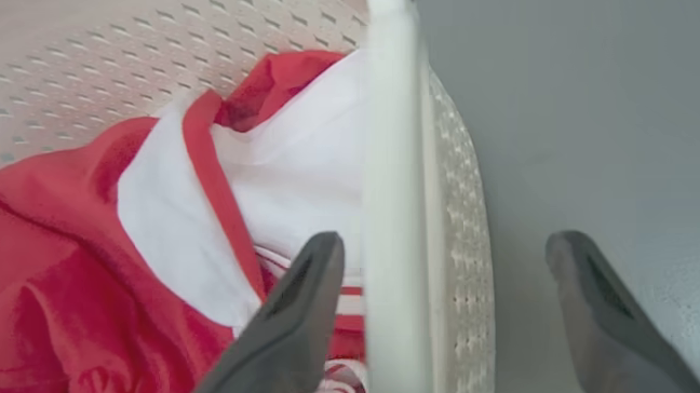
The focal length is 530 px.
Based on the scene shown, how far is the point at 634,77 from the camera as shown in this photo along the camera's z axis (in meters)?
0.231

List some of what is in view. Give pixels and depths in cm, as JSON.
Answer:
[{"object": "basket", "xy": [61, 34], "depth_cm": 22.6}]

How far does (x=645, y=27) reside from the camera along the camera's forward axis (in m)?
0.229

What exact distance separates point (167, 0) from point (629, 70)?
0.199 metres

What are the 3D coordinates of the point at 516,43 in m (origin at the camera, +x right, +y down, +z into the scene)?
(0.084, -0.077, 0.255)

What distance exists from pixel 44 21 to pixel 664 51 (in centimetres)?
26.0

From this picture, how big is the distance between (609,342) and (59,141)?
28.1cm

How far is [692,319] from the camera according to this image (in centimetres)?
21.3

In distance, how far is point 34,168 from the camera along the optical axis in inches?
9.64

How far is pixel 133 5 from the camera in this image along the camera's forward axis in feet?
0.683

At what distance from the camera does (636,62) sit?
0.756 feet

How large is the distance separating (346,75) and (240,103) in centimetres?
6.0

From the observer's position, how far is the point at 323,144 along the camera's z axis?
212 mm

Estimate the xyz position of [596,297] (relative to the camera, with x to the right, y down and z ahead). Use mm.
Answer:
(43, 17, 86)

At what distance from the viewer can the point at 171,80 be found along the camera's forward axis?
249mm

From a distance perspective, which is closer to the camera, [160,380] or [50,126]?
[160,380]

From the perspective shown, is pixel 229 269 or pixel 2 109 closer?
pixel 229 269
